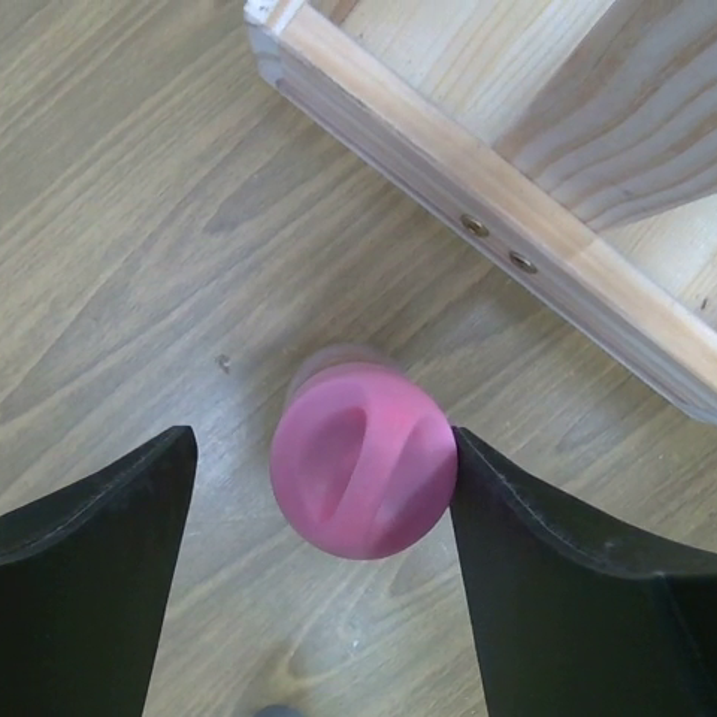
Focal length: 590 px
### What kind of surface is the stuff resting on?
A wood-grain surface

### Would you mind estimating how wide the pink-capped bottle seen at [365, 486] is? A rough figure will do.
43 millimetres

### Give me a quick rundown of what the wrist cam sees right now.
A round pink lid with a raised ridge across its top sits between two dark gripper fingers, seen from above. A pale wooden frame with two metal fasteners in its side runs across the upper right. A small part of a dark rounded object shows at the bottom edge.

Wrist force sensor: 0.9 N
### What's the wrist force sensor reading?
0.9 N

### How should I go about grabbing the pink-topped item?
Center the fingers around it, then close gently on its sides.

